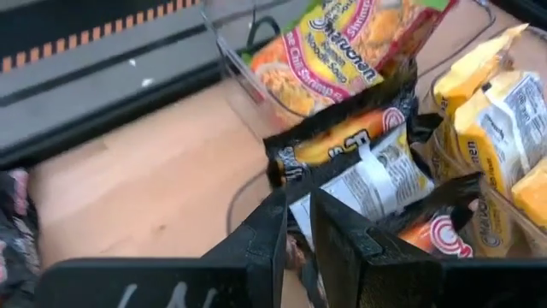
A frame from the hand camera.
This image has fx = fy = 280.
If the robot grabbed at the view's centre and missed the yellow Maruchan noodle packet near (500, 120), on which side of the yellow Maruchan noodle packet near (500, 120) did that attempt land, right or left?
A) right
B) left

B

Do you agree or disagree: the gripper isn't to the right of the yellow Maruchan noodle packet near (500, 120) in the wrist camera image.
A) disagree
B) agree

B

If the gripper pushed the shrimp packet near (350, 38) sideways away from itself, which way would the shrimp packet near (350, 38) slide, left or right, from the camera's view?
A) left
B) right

B

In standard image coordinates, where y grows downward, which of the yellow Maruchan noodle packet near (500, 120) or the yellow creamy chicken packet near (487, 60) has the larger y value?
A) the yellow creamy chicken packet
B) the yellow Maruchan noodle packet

B

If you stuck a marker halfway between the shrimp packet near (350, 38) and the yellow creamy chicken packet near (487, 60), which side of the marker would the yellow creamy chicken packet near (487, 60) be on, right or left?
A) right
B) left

A

